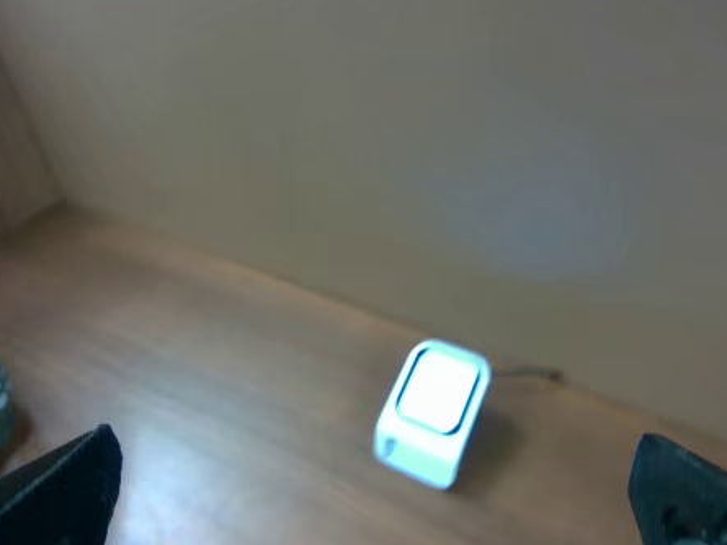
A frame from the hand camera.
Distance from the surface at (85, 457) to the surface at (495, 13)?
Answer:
approximately 43.9 centimetres
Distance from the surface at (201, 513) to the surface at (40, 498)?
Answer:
approximately 52.6 centimetres
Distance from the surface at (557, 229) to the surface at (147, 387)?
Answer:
approximately 51.5 centimetres
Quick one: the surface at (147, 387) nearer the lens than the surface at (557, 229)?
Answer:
nope
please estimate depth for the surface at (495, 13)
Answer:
approximately 42.1 centimetres
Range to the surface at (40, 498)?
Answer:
approximately 7.4 centimetres
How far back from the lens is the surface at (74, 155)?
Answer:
approximately 88.5 centimetres
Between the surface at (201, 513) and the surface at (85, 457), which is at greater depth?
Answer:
the surface at (201, 513)
